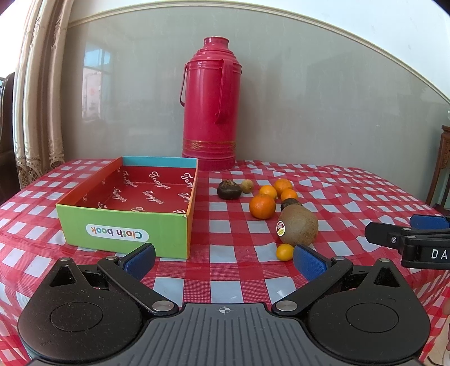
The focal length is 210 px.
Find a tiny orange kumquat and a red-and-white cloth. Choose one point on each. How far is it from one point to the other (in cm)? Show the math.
Tiny orange kumquat: pixel (285, 251), depth ≈ 23.0 cm
Red-and-white cloth: pixel (231, 253), depth ≈ 24.2 cm
Offset in the image plane ≈ 6.2 cm
Depth offset = 24.2 - 23.0 = 1.2 cm
Distance = sqrt(offset in the image plane^2 + depth offset^2) = sqrt(6.2^2 + 1.2^2) = 6.3 cm
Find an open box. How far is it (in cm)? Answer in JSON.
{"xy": [126, 222], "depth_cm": 19.8}
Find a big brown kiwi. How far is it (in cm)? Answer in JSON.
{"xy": [299, 224], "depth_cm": 24.5}
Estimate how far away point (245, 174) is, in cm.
51.7
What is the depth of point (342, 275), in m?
0.076
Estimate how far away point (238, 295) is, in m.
0.184
